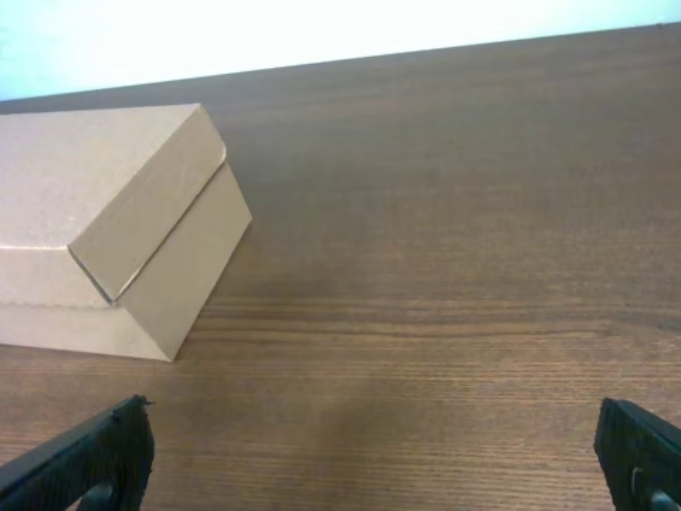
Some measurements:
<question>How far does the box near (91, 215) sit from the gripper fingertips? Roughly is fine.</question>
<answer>20 cm</answer>
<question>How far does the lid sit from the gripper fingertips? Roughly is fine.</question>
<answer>24 cm</answer>
